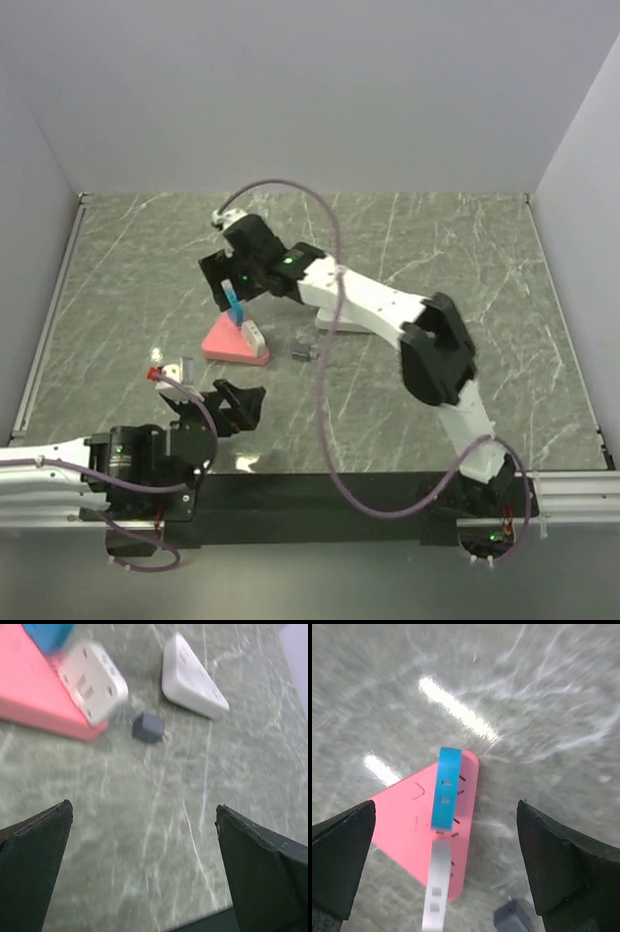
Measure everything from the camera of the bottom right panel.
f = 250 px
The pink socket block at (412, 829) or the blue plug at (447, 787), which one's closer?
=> The blue plug.
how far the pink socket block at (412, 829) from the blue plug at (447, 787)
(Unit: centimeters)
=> 8.1 centimeters.
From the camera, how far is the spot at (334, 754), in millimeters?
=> 286 millimeters.
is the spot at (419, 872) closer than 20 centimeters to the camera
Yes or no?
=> No.
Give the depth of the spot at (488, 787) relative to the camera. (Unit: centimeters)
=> 26.9 centimeters.
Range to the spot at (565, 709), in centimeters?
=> 25.5 centimeters.
